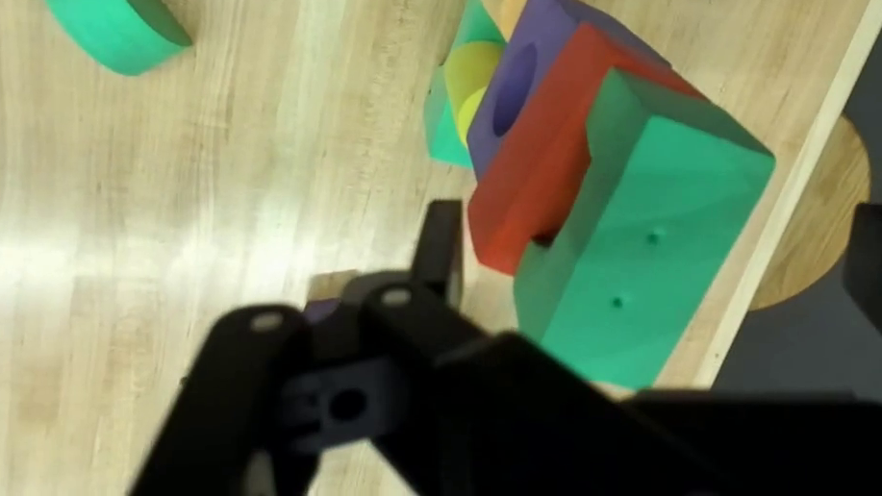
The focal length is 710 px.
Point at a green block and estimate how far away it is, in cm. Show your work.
Position in the image: (611, 283)
Edges: (573, 206), (716, 271)
Apparent span = √((716 - 573)² + (271 - 206)²) = 157 px
Physical span ≈ 4.1 cm
Depth = focal length × physical span / apparent span = 710 × 4.1 / 157 = 18.5 cm
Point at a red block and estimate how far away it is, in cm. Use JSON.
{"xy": [525, 191], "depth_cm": 20.7}
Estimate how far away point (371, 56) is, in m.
0.447
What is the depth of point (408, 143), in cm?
47.3
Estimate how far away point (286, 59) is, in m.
0.438
